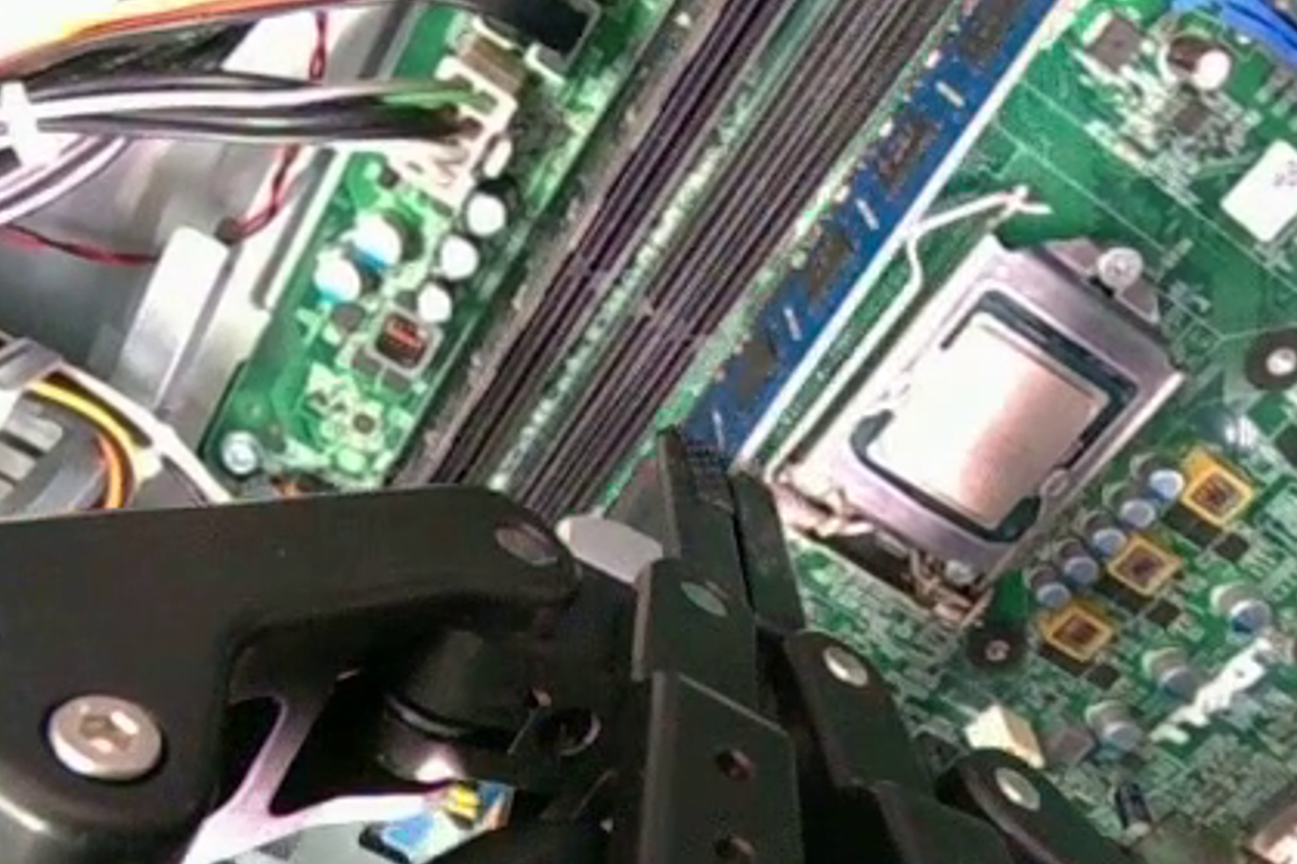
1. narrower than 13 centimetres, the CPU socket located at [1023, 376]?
Yes
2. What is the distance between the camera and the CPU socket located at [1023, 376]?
214 millimetres
